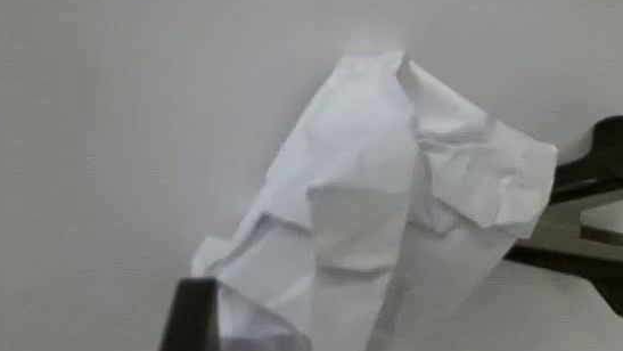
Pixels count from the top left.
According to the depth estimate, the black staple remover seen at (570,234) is 9.2 inches from the camera.
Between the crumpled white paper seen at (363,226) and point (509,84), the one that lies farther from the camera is point (509,84).
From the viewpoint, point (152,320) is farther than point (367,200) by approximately 1.9 inches.
